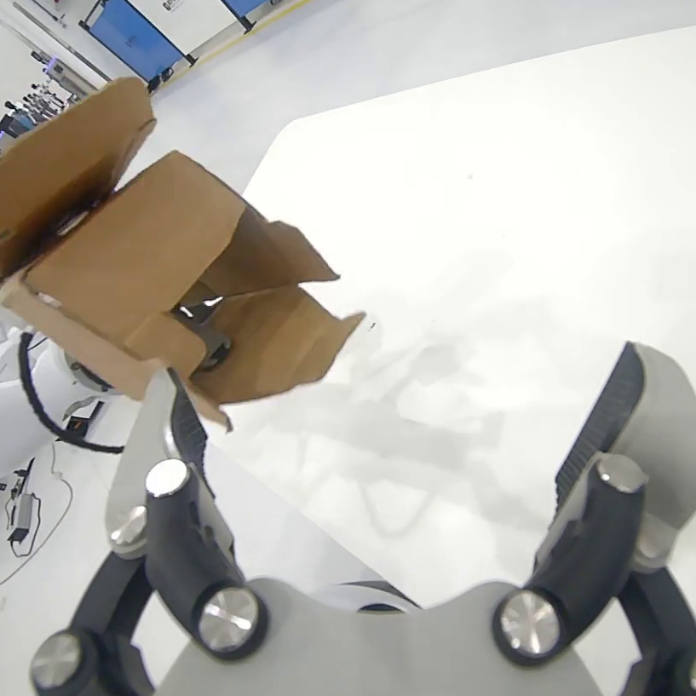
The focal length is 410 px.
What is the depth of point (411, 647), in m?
0.05
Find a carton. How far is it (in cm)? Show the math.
Position in the image: (99, 265)
Opposite edges: (17, 140), (282, 391)
Apparent size = √((282 − 17)² + (391 − 140)²) = 365 px
True size ≈ 12.3 cm
Distance = focal length × true size / apparent size = 410 × 12.3 / 365 = 13.8 cm
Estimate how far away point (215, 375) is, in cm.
19.5
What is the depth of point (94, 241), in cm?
14.3
